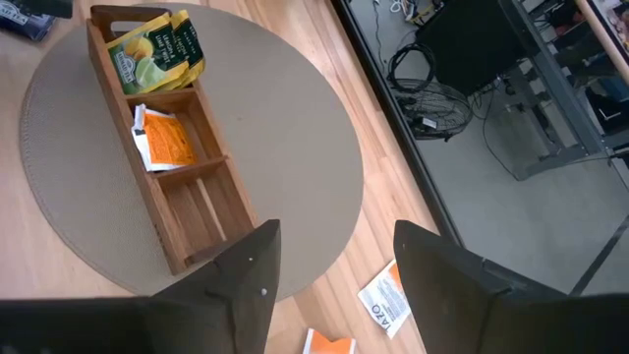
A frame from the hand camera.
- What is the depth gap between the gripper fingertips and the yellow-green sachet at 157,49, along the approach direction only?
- It's 0.230 meters.
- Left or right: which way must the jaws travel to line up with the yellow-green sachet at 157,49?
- Confirmed: left.
